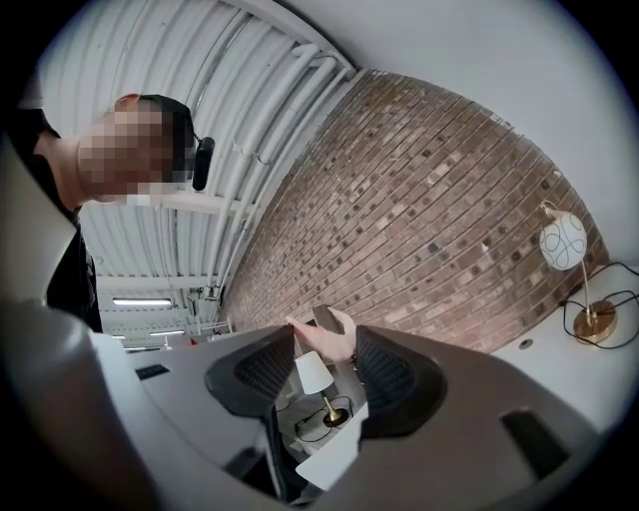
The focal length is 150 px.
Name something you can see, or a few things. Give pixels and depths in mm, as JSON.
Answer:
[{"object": "shrimp", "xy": [322, 332], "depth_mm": 117}]

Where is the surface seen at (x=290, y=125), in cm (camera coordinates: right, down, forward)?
(-24.7, -98.9, 93.4)

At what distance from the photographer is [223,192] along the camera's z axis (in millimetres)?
1538

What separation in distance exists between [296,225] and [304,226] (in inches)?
3.95

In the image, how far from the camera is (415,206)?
1.977 ft

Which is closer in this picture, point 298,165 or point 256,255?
point 298,165

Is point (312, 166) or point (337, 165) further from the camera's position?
point (312, 166)

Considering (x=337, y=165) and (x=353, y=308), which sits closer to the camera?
(x=353, y=308)

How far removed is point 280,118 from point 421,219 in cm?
141.3

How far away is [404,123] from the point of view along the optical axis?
1.974ft

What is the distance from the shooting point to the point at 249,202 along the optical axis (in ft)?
4.519

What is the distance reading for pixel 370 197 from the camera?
2.488ft

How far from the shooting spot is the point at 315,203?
3.453ft

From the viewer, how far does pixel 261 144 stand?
1.175m

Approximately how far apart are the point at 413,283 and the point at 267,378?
69.2cm

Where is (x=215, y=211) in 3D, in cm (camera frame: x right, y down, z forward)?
(-119.6, -48.3, 144.3)

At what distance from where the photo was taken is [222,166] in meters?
1.277

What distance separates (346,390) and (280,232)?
1.330 m
